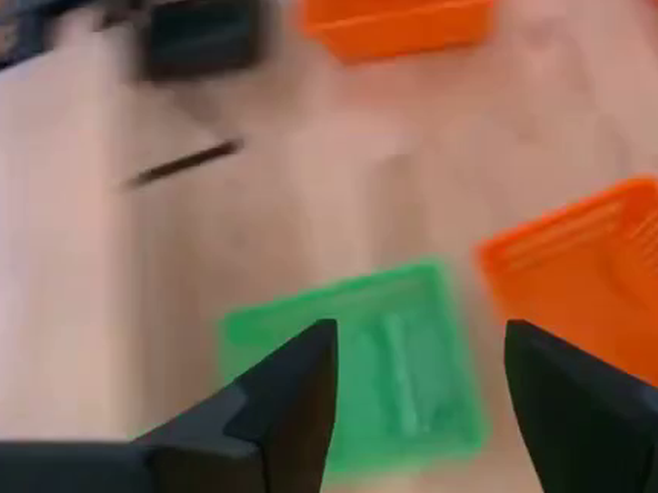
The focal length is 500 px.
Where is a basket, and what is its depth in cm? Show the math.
Position in the image: (394, 364)
Edges: (328, 285), (371, 472)
Span in pixels = sqrt((371 - 328)^2 + (472 - 285)^2) = 192 px
True span ≈ 12.5 cm
Depth = focal length * true span / span in pixels = 500 * 12.5 / 192 = 32.6 cm
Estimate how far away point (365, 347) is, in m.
0.337
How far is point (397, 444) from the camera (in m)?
0.317
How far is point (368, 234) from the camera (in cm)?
35.7
